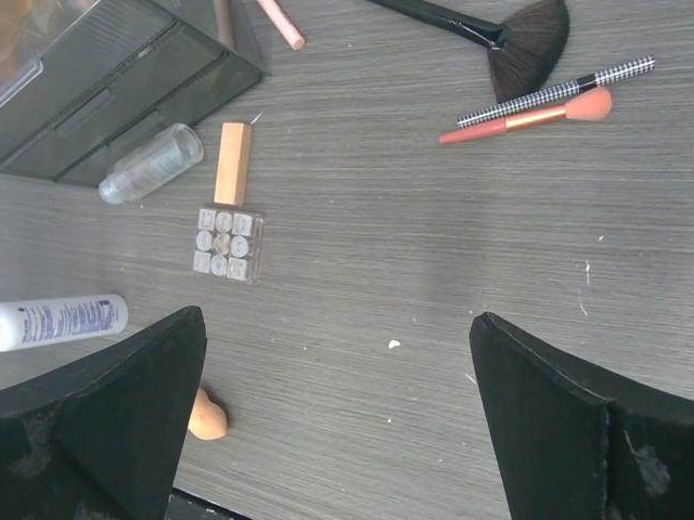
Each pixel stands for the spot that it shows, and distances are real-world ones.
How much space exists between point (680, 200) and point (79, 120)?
1.495 feet

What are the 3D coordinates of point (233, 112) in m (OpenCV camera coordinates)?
(-0.108, -0.141, 0.446)

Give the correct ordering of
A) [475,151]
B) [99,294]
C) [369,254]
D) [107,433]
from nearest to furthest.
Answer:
[107,433], [475,151], [369,254], [99,294]

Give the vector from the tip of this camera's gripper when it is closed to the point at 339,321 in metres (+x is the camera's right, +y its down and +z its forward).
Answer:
(-0.003, 0.032, 0.252)

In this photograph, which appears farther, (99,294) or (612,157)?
(99,294)

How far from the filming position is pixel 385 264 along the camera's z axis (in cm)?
38.4

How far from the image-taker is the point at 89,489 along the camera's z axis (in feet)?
0.268

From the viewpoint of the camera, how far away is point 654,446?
0.202 ft

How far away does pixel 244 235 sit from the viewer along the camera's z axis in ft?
1.405

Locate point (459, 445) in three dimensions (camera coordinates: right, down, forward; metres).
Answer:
(0.087, 0.143, 0.358)

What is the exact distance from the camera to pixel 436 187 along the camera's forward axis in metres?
0.367

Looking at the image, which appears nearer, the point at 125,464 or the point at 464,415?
the point at 125,464

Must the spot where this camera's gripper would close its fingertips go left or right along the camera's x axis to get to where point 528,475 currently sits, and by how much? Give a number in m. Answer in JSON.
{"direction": "right", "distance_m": 0.044}

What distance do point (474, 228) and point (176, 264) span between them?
29.8 centimetres

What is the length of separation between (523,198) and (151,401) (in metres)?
0.300

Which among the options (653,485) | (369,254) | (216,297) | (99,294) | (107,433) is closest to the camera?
(653,485)

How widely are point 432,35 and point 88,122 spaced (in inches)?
11.61

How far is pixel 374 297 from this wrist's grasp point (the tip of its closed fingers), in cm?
24.0

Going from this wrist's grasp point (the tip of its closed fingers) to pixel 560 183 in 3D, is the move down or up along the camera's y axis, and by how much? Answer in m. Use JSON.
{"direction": "up", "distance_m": 0.074}

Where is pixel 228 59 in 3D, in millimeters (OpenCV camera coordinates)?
(-98, -165, 386)

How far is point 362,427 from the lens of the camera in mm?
391

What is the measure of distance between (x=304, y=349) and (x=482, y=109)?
24.5 cm

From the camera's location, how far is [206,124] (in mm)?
459

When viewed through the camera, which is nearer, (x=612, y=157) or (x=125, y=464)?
(x=125, y=464)

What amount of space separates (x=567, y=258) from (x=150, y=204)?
0.402 m

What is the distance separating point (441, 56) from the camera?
14.42 inches

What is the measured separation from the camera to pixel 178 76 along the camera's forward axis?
38.4 centimetres
